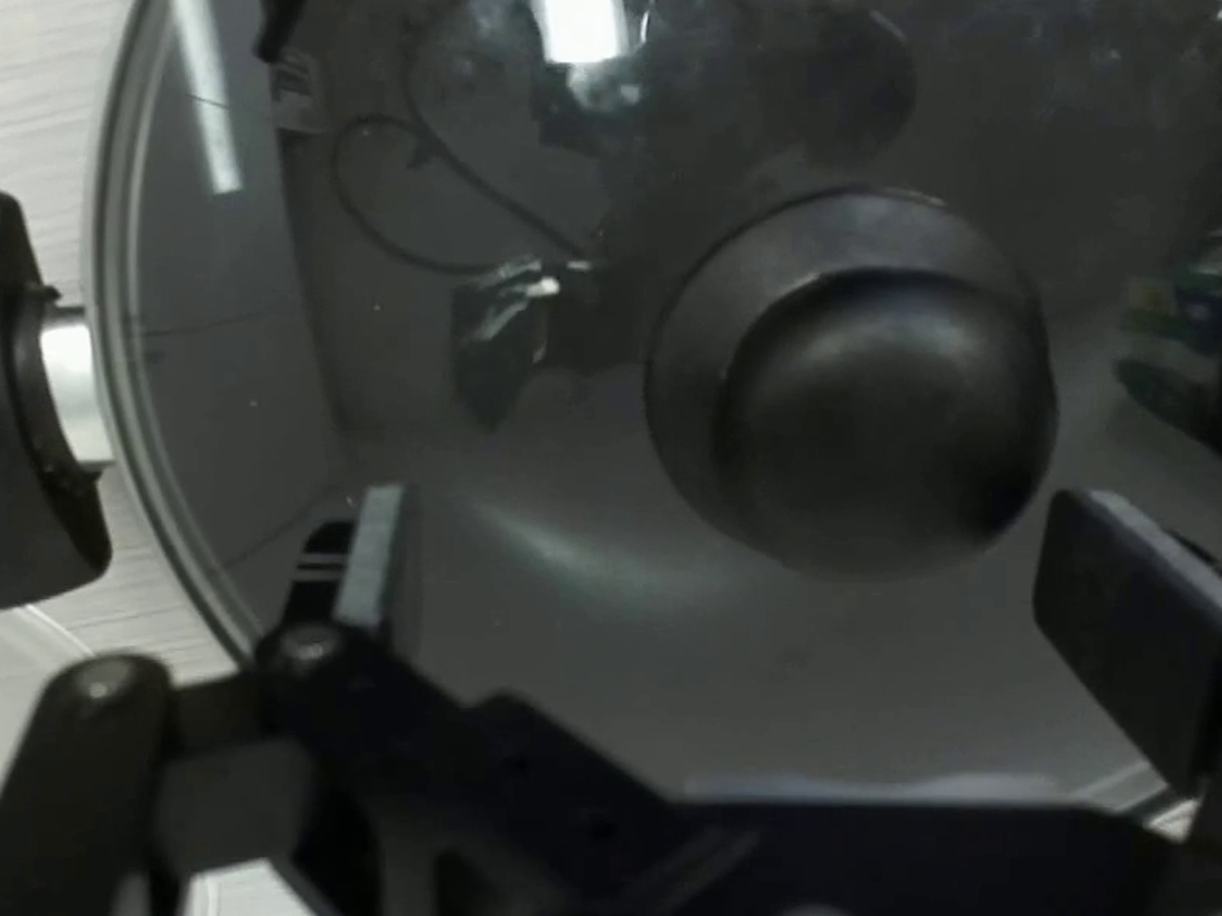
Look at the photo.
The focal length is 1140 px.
Query: Find the true width of the dark knob. [metres] Tell me briefly.
Result: The dark knob is approximately 0.055 m in width.
